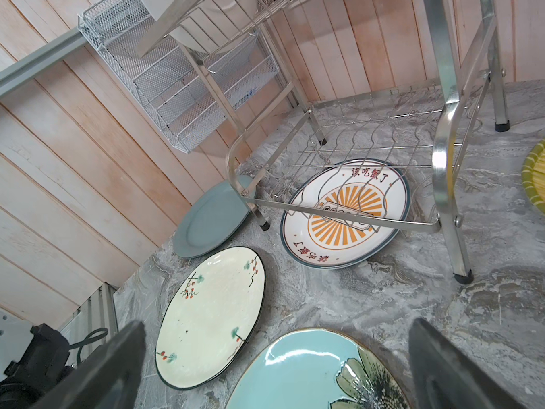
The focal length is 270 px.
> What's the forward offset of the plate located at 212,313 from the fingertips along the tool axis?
Roughly 230mm.
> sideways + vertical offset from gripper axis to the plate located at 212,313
The sideways and vertical offset from the gripper's axis to the plate located at 212,313 is 107mm to the left and 274mm down.
